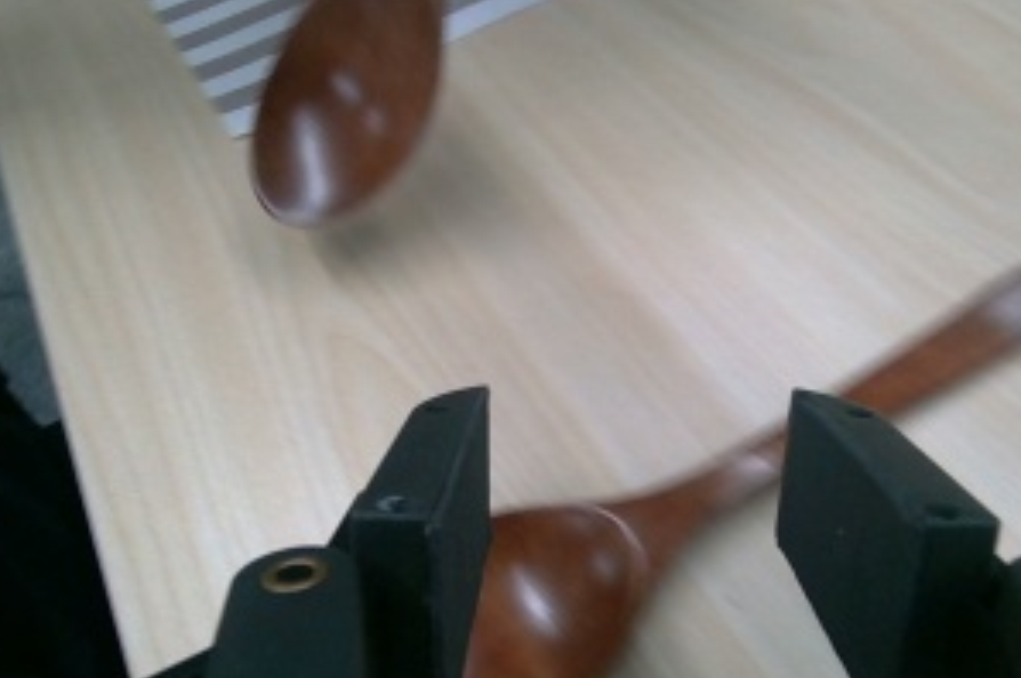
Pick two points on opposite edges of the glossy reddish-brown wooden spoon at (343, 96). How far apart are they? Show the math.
Actual size ≈ 4.2 cm
Opposite edges: (271, 76), (426, 120)
Apparent size = sqrt((426 - 271)^2 + (120 - 76)^2) = 161 px
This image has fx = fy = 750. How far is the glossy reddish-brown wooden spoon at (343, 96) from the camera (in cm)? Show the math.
Distance from the camera = focal length * actual size / apparent size = 750 * 4.2 / 161 = 19.6 cm
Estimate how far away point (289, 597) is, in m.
0.065
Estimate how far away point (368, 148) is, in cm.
18.4
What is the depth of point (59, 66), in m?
0.272
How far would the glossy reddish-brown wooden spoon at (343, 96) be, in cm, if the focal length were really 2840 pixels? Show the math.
Distance from the camera = focal length * actual size / apparent size = 2840 * 4.2 / 161 = 74.1 cm
